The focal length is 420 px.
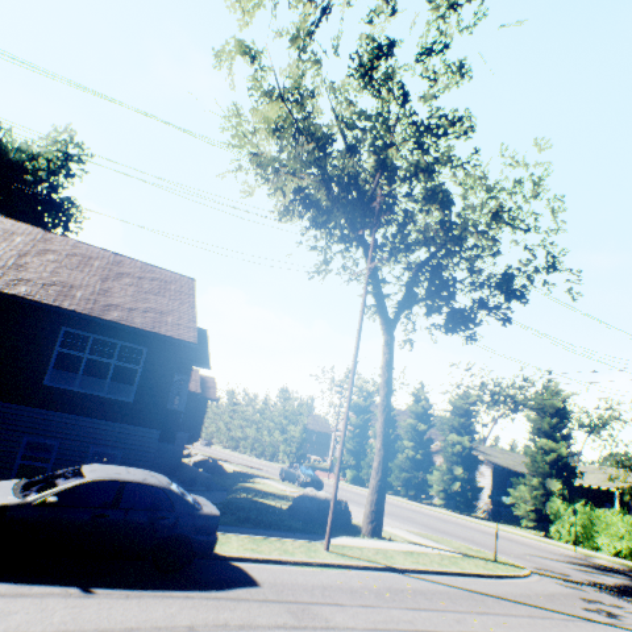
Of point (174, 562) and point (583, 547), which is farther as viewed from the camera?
point (583, 547)

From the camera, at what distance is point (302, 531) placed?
1410 cm

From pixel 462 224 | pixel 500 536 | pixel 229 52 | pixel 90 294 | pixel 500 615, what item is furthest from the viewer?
pixel 500 536

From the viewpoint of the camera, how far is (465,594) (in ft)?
33.3

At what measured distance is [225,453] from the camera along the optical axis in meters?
74.7

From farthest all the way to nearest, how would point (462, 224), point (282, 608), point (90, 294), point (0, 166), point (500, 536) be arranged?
point (0, 166) > point (500, 536) > point (462, 224) > point (90, 294) > point (282, 608)

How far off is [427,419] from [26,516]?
3934 cm

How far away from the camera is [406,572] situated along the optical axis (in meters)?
11.3

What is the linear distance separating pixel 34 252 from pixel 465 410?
1349 inches

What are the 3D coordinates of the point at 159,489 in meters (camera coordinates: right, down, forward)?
(-3.10, 3.46, 8.04)

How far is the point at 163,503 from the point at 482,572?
1033 centimetres

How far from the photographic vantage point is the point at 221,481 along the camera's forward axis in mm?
28448

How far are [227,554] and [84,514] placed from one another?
3.59 metres

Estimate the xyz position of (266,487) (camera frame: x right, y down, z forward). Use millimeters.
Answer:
(-3308, 11505, 27164)

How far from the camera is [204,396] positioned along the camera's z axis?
35641 mm

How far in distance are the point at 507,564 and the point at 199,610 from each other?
13025 millimetres

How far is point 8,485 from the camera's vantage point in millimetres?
7491

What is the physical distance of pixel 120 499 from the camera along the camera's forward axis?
7581 mm

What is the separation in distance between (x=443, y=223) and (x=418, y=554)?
1328 centimetres

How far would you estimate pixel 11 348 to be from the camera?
1363cm

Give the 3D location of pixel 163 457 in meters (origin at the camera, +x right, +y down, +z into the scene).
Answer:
(-12.34, 11.58, 33.08)

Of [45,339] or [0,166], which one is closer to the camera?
[45,339]

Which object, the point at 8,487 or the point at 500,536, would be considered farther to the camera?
the point at 500,536
